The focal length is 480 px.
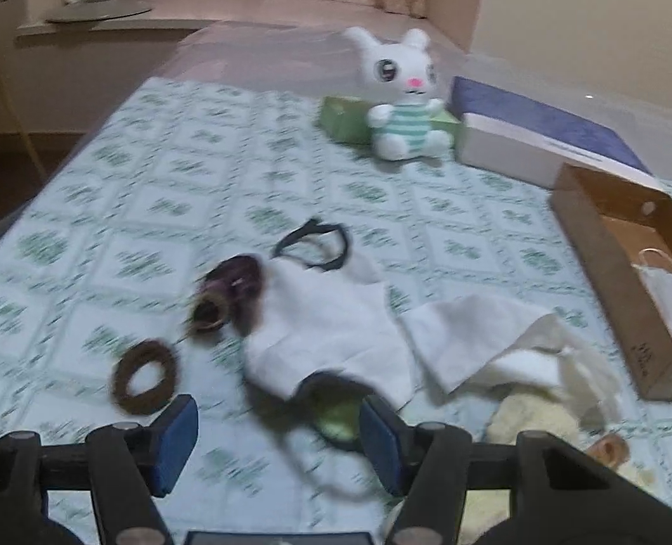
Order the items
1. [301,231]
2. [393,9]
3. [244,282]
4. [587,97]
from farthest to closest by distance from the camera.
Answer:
[393,9] > [587,97] > [301,231] > [244,282]

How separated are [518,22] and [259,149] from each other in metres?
1.168

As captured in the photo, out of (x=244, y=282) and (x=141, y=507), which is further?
(x=244, y=282)

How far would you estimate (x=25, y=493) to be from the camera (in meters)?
0.060

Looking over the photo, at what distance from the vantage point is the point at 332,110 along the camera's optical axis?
0.628m

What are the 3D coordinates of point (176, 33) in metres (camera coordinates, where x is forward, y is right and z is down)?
(1.269, -0.469, -0.746)

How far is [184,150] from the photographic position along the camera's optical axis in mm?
532

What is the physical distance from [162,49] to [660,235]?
139.8 centimetres

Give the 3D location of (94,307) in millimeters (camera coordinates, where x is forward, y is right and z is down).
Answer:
(328, -183, 26)

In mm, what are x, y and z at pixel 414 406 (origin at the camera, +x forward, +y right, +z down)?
(320, 56, 93)

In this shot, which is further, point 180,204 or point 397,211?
point 397,211

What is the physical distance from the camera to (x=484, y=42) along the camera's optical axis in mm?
1319

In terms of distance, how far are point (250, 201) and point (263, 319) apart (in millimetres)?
186

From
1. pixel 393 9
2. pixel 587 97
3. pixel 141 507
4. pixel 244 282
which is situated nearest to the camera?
pixel 141 507

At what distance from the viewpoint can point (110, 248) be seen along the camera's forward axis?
38.0cm

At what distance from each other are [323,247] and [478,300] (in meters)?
0.159

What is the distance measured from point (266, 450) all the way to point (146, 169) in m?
0.350

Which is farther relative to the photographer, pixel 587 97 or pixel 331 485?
pixel 587 97

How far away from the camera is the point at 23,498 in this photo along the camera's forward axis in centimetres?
5.9

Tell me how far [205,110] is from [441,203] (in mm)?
355

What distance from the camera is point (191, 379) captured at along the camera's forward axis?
0.301 m

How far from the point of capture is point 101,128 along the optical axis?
0.537 m

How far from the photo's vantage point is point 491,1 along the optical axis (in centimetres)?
123.3
